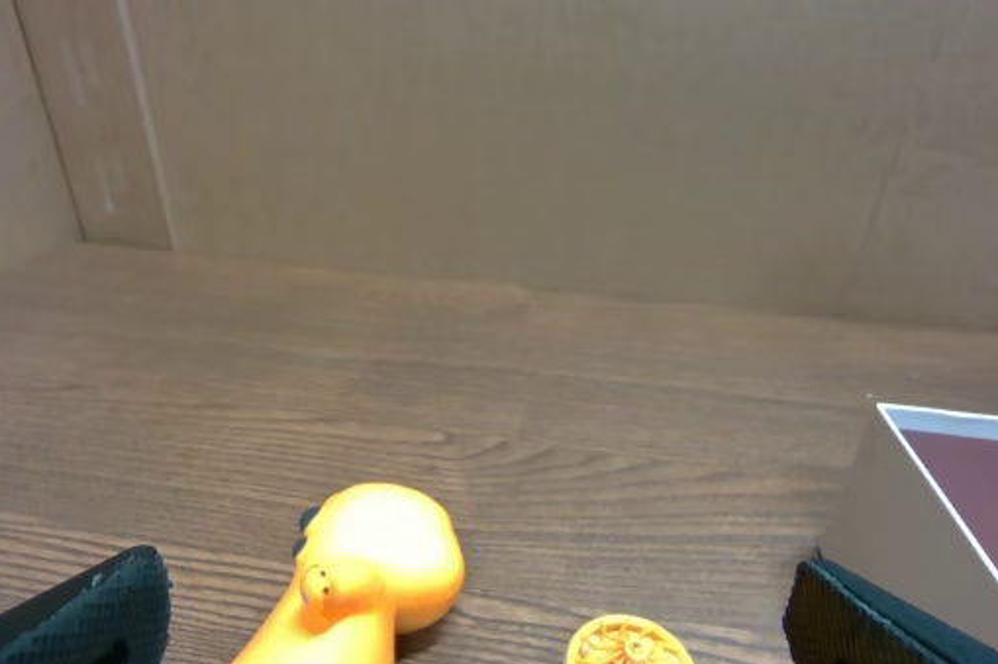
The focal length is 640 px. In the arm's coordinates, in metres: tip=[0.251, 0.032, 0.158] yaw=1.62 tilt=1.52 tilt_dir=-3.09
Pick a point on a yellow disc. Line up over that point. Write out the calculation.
Yellow disc: pixel (626, 659)
Spot straight below the gripper: below the image
Gap right in the image ≈ 0.066 m
Gap up in the image ≈ 0.093 m
Image right, in the arm's axes = (cos(yaw), sin(yaw)) = (cos(1.62), sin(1.62)) = (-0.049, 0.999)
Image up, in the arm's axes = (-sin(yaw), cos(yaw)) = (-0.999, -0.049)
Move = gap right · image right + gap up · image up = 0.066 · (-0.049, 0.999) + 0.093 · (-0.999, -0.049) = (-0.096, 0.061) m
Goal = tip + move = (0.251, 0.032) + (-0.096, 0.061) = (0.155, 0.093) m
Length of the move = √((-0.096)² + 0.061²) = 0.114 m
Lined up to begin with (within 0.02 m)? 0.114 ≥ 0.02, so no
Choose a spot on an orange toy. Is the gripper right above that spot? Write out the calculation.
Orange toy: pixel (377, 576)
Spot straight below the gripper: below the image
Gap right in the image ≈ -0.031 m
Gap up in the image ≈ 0.096 m
Image right, in the arm's axes = (cos(yaw), sin(yaw)) = (cos(1.62), sin(1.62)) = (-0.049, 0.999)
Image up, in the arm's axes = (-sin(yaw), cos(yaw)) = (-0.999, -0.049)
Move = gap right · image right + gap up · image up = -0.031 · (-0.049, 0.999) + 0.096 · (-0.999, -0.049) = (-0.094, -0.036) m
Goal = tip + move = (0.251, 0.032) + (-0.094, -0.036) = (0.157, -0.004) m
Length of the move = √((-0.094)² + (-0.036)²) = 0.101 m
Lined up (within 0.02 m)? 0.101 ≥ 0.02, so no
